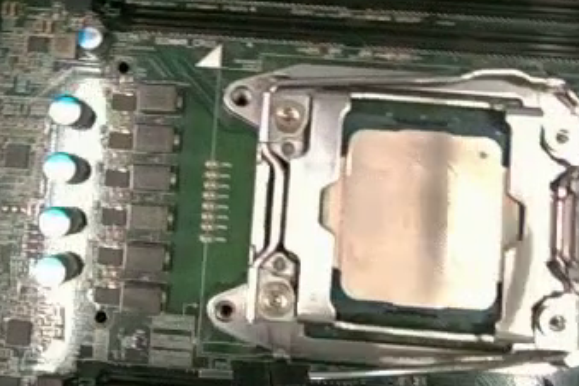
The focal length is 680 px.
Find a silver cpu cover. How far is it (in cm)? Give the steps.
Location: (421, 219)
Edges: (408, 365), (417, 76)
Size in the image = √((417 - 408)² + (365 - 76)²) = 289 px
Real size ≈ 7.4 cm
Depth = focal length × real size / size in the image = 680 × 7.4 / 289 = 17.4 cm
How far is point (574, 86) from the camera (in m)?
0.177
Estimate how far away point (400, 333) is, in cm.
16.7
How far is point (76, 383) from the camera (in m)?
0.162
